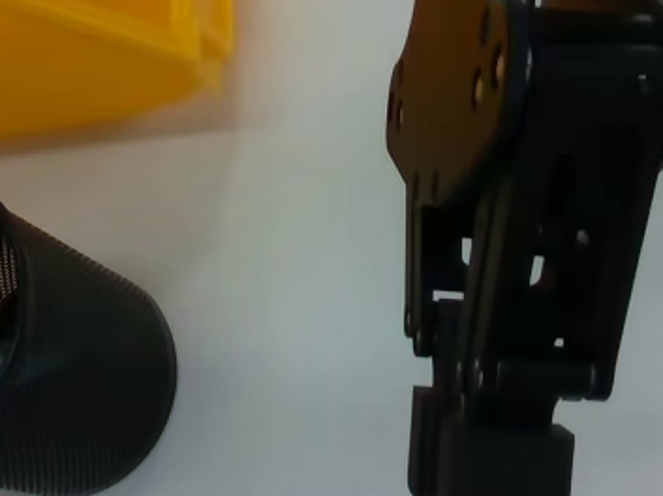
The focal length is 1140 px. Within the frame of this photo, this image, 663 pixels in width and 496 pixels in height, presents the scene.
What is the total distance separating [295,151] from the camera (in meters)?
0.399

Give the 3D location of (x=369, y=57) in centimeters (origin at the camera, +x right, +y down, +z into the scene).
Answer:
(1.3, -6.7, 40.1)

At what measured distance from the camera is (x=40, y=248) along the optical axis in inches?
12.27

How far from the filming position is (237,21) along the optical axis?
42.1cm

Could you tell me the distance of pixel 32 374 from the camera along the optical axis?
0.970 feet

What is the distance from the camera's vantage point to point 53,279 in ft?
1.020

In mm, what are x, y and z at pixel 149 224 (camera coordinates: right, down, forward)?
(-65, -8, 407)

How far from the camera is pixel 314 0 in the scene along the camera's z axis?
413 millimetres

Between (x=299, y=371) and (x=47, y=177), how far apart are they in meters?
0.127

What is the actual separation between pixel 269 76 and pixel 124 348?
0.119 metres

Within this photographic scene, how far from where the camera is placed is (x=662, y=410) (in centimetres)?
34.3

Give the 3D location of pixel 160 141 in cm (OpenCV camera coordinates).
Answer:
(-6.2, -3.9, 41.5)

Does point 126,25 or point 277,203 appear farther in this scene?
point 277,203

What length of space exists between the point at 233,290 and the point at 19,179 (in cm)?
10.2

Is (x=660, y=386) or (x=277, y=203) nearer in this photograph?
(x=660, y=386)

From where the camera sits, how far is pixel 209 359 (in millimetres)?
385

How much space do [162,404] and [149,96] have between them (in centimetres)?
10.5

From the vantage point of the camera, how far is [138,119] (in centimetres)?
42.0

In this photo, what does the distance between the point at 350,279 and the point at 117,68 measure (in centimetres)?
10.3

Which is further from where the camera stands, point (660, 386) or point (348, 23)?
point (348, 23)

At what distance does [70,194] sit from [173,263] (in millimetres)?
53
